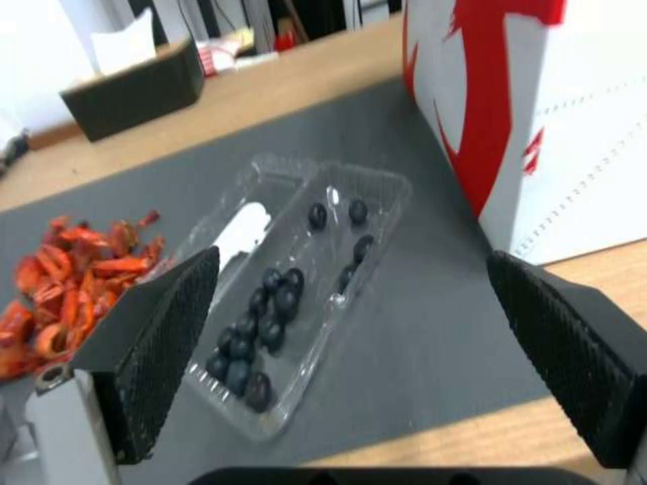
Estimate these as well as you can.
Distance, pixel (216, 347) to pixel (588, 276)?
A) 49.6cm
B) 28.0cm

B)

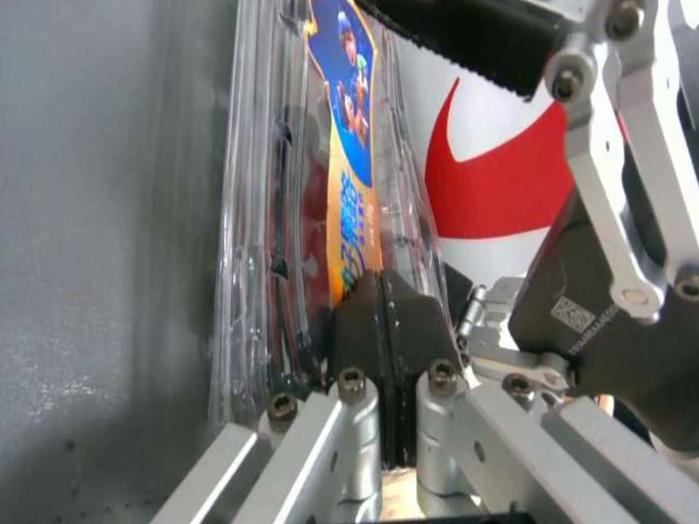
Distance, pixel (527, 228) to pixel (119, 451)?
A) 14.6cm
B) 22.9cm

B)

